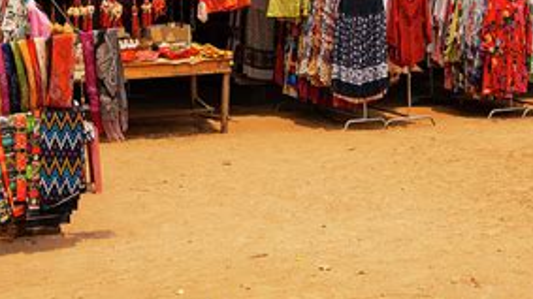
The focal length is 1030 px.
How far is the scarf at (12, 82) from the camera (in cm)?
573.8
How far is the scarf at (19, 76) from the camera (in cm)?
574.2
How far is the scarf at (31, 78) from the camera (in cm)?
575.0
